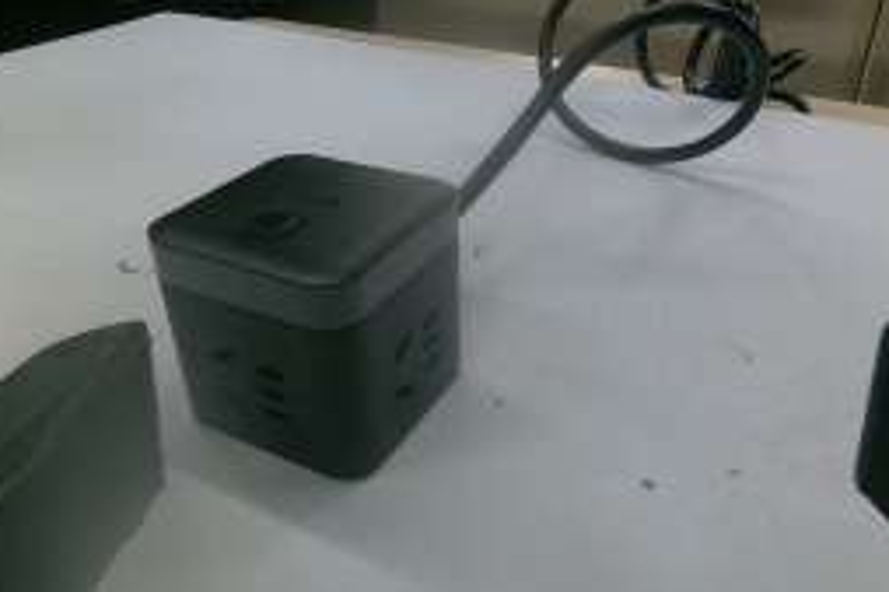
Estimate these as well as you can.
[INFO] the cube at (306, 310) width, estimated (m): 0.07
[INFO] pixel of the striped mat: no striped mat visible
